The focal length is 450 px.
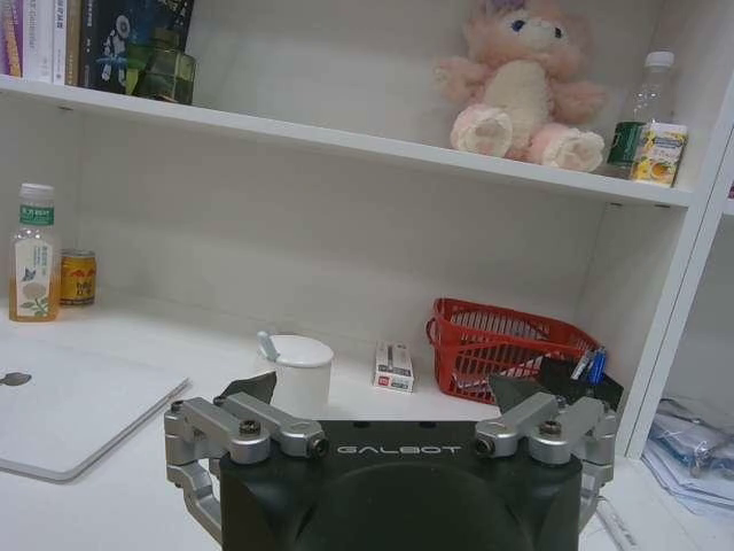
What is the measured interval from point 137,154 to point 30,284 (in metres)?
0.314

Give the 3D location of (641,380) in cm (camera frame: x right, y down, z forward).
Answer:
(35.6, 12.8, 56.7)

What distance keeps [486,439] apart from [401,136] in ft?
2.348

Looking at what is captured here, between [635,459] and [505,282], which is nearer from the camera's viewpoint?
[635,459]

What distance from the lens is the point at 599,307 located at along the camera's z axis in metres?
0.707

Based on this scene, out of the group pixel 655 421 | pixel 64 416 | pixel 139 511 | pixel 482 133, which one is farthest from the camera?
pixel 655 421

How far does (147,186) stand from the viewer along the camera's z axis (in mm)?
853

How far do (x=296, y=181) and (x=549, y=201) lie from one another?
1.464 feet

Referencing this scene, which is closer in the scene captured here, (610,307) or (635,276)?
(635,276)

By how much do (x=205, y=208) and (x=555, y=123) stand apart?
614 millimetres

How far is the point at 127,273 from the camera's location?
89.1 centimetres

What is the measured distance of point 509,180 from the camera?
619 millimetres

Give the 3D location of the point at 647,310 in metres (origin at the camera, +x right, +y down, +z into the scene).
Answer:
(0.365, 0.039, 0.571)

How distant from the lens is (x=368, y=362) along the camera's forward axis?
0.754 metres

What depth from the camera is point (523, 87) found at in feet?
2.064

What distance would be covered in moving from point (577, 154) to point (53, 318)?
31.41 inches

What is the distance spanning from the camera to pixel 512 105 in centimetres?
62.5

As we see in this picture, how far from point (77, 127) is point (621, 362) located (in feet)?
3.273

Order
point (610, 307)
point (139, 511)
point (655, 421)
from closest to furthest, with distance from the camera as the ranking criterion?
point (139, 511)
point (655, 421)
point (610, 307)

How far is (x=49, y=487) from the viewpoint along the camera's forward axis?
0.367 m

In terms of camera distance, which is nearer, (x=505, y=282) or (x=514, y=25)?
(x=514, y=25)

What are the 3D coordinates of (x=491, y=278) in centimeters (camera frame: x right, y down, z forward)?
(23.1, -0.3, 80.3)

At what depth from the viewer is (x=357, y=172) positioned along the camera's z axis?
79.8cm
